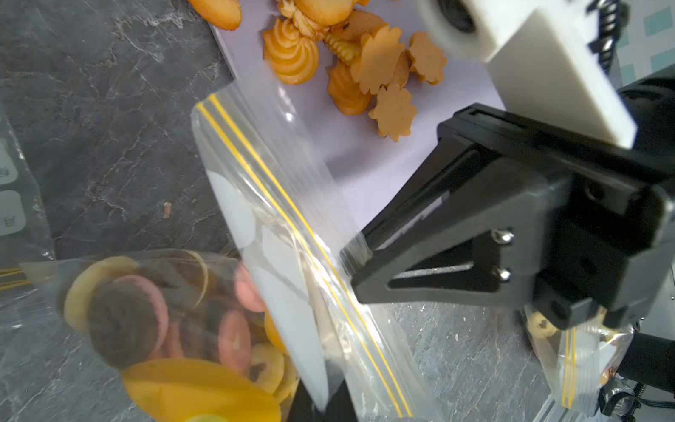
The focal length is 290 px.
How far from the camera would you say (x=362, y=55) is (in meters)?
0.193

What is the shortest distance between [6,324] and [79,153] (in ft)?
0.277

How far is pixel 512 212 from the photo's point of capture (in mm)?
107

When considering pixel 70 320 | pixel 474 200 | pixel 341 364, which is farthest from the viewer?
pixel 70 320

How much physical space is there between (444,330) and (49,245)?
29.9 cm

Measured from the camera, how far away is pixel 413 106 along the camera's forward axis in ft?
0.794

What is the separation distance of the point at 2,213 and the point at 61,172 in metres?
0.032

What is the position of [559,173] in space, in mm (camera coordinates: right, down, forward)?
(76, -12, 104)

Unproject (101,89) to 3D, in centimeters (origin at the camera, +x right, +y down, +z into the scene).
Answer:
(-13.0, -6.2, 15.0)

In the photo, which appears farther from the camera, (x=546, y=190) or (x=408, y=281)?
(x=408, y=281)

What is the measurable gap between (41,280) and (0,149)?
2.42 inches

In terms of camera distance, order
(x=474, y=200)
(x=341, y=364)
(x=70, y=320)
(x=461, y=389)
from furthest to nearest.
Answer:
(x=461, y=389)
(x=70, y=320)
(x=474, y=200)
(x=341, y=364)

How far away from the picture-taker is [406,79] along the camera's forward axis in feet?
0.819

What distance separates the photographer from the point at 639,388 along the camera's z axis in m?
0.463

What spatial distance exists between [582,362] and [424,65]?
0.270 m

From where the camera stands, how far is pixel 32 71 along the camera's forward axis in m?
0.135

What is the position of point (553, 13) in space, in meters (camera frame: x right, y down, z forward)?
(0.061, -0.052, 0.086)

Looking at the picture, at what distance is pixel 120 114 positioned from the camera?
0.154 m

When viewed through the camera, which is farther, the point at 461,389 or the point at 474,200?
the point at 461,389

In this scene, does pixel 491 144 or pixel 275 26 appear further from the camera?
pixel 275 26

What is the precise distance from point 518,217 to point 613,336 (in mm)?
258

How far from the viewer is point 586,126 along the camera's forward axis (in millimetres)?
109

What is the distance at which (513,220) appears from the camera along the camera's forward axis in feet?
0.355
